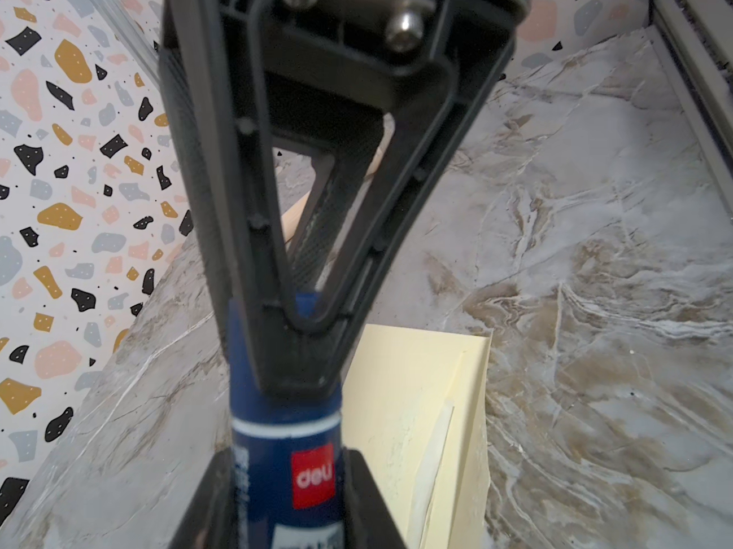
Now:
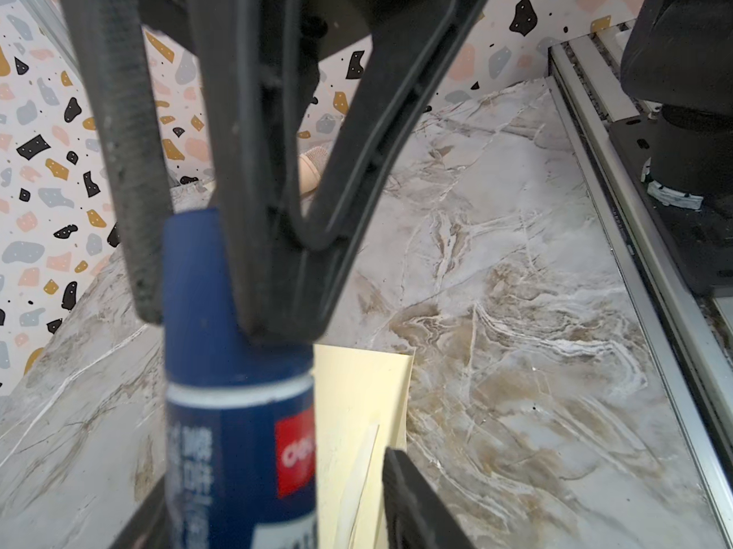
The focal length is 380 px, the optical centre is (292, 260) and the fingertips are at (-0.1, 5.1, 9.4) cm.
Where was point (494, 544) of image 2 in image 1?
[585, 532]
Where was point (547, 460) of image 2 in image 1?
[648, 449]
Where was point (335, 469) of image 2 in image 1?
[408, 447]
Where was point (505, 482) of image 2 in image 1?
[597, 470]
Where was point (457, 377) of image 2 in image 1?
[540, 359]
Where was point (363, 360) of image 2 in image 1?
[435, 342]
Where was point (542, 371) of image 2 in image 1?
[642, 354]
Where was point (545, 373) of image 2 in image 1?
[646, 356]
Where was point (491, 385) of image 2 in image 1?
[579, 369]
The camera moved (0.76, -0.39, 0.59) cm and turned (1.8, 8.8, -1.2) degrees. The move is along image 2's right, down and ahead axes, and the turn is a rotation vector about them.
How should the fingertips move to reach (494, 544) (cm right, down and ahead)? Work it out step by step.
Match in image 1: (585, 532)
Lens distortion: small, but non-square pixels can throw off triangulation
Depth by eye ≈ 21.3 cm
Right of the camera ≈ 11.4 cm
Down from the camera ≈ 14.9 cm
Offset = (right, down, depth) - fingertips = (11.4, 14.9, 21.3) - (-0.1, 5.1, 9.4) = (11.5, 9.8, 11.9) cm
Would closing now pinch that exact spot? no
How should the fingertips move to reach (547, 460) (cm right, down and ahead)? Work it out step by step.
Match in image 1: (648, 449)
Lens distortion: small, but non-square pixels can throw off triangulation
Depth by eye ≈ 22.8 cm
Right of the camera ≈ 15.4 cm
Down from the camera ≈ 11.2 cm
Offset = (right, down, depth) - fingertips = (15.4, 11.2, 22.8) - (-0.1, 5.1, 9.4) = (15.5, 6.1, 13.4) cm
Would closing now pinch that exact spot? no
